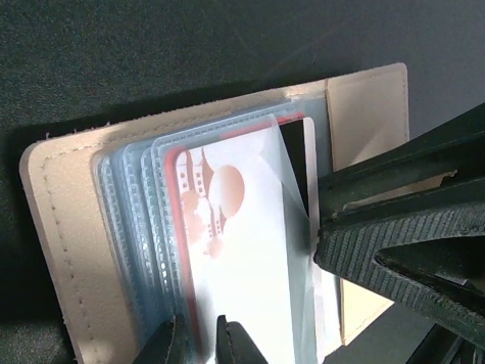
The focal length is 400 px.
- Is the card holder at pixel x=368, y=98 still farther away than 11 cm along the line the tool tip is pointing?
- No
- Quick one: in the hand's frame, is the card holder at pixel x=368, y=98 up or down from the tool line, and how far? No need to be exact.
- 4 cm up
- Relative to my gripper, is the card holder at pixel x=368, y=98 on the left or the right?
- Right
